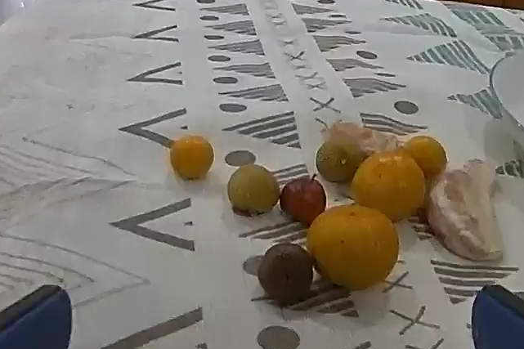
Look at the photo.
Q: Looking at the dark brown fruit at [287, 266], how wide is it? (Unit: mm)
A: Approx. 25 mm
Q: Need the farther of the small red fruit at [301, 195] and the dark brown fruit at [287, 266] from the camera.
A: The small red fruit
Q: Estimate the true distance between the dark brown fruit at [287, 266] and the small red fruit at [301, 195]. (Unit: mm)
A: Approx. 59 mm
